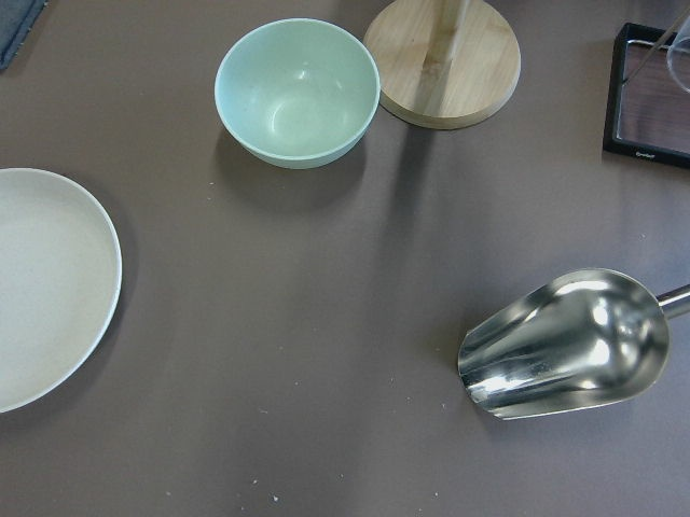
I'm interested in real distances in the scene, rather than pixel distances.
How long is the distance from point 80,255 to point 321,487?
27.4cm

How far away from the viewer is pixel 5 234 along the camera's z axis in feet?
1.402

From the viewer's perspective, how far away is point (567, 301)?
1.234 ft

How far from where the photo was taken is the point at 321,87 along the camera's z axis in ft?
1.484

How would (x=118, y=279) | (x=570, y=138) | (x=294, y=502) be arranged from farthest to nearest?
(x=570, y=138), (x=118, y=279), (x=294, y=502)

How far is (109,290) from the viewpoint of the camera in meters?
0.408

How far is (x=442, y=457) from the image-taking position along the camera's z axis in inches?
14.71

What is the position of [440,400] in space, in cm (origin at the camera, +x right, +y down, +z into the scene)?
(7.3, 11.1, 38.6)

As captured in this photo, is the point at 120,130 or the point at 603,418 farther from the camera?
the point at 120,130

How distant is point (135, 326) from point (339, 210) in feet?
0.636

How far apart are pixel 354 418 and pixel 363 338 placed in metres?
0.061

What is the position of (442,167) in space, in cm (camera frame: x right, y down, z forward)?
(8.6, -8.0, 44.6)

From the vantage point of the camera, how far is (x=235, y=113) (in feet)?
1.380

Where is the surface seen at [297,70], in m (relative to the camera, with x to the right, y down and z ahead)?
(-0.045, -0.169, 0.451)

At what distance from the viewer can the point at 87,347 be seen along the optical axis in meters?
0.388

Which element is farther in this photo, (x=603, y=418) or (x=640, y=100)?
(x=640, y=100)

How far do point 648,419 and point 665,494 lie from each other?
0.053 m

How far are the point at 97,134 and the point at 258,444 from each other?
0.313 m

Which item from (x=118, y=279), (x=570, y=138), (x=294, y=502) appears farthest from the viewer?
(x=570, y=138)

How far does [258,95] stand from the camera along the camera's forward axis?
1.454 feet

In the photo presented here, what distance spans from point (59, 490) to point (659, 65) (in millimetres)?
629

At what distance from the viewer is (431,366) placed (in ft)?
1.291

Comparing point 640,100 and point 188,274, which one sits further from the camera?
point 640,100
